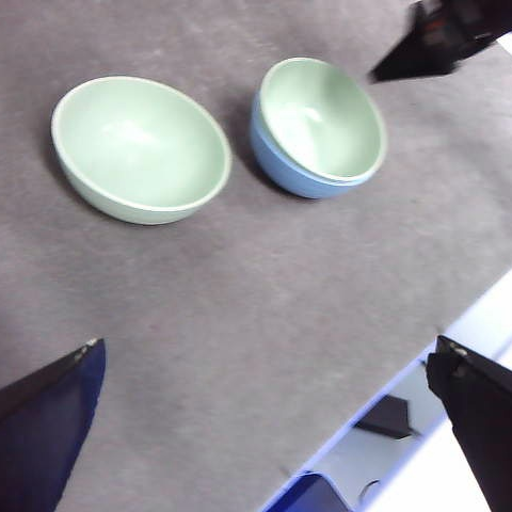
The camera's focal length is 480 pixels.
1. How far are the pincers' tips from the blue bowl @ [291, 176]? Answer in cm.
34.1 cm
